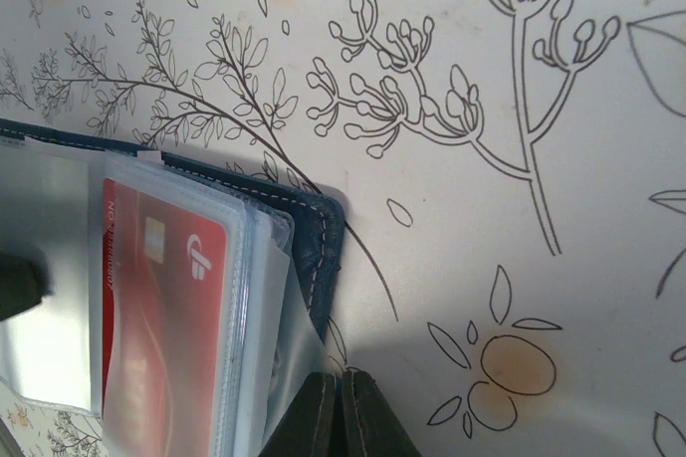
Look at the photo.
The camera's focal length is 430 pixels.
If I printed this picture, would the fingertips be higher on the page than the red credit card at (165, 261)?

No

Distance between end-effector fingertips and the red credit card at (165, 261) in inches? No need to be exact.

2 inches

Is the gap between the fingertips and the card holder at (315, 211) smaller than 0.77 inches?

No

